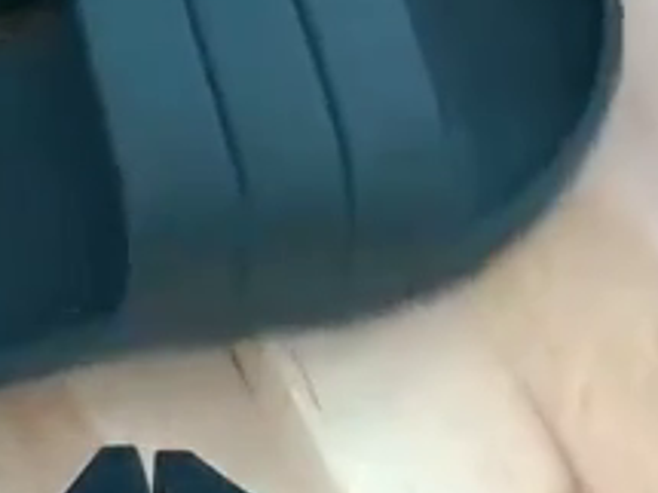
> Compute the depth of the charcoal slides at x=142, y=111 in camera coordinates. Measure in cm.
Its depth is about 19.0 cm.
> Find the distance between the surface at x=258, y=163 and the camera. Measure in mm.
The camera is 195 mm from the surface at x=258, y=163.
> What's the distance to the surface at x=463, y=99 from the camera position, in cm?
Estimated at 23.9 cm.
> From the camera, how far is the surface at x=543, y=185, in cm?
The depth is 23.1 cm.
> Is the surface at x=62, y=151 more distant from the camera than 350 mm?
No.
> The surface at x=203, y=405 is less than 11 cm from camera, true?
No.
